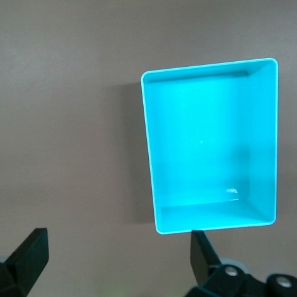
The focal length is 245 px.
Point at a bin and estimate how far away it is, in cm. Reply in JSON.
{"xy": [211, 146], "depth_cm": 55.5}
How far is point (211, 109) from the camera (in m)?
0.539
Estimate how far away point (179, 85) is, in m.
0.531
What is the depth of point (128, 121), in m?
0.551
